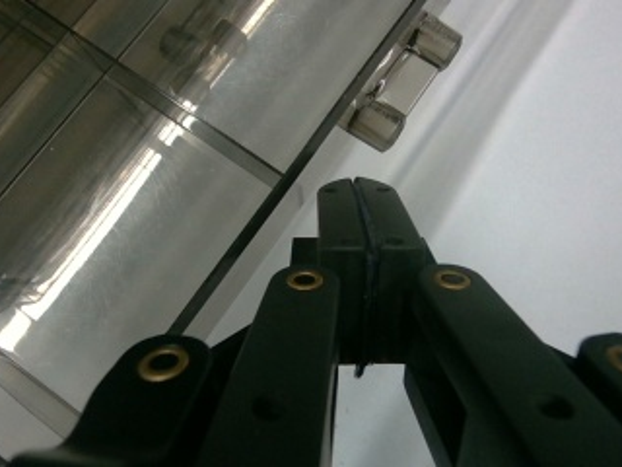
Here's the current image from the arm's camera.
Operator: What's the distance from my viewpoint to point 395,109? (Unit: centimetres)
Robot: 9.6 centimetres.
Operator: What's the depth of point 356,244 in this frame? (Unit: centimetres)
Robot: 8.5 centimetres.
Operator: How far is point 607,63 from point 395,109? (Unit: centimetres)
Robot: 10.5 centimetres.
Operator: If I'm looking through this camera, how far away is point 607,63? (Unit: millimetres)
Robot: 146 millimetres.
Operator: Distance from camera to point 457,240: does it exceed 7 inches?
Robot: No.
